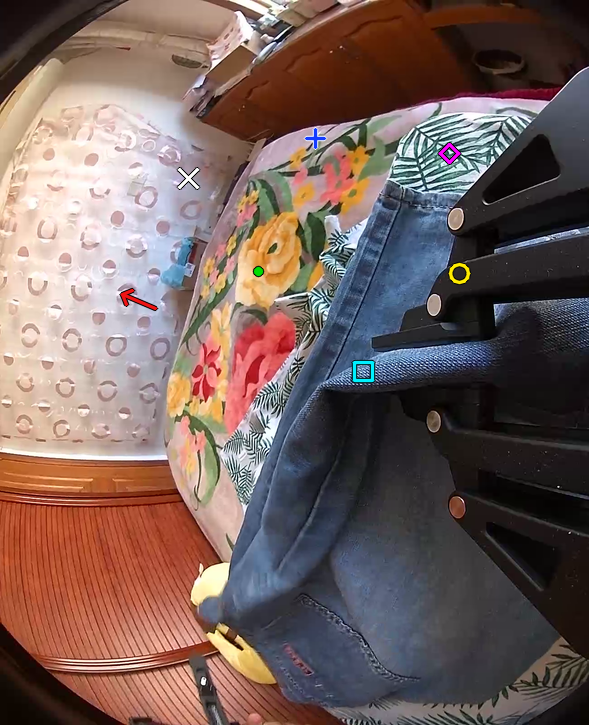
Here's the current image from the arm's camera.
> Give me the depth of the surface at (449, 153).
That's 5.9in.
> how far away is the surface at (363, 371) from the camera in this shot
4.2in or so.
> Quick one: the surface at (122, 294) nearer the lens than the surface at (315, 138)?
No.
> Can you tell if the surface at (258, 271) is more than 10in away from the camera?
Yes.
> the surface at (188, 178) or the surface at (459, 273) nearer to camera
The surface at (459, 273) is closer.
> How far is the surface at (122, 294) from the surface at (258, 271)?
About 45.2in.
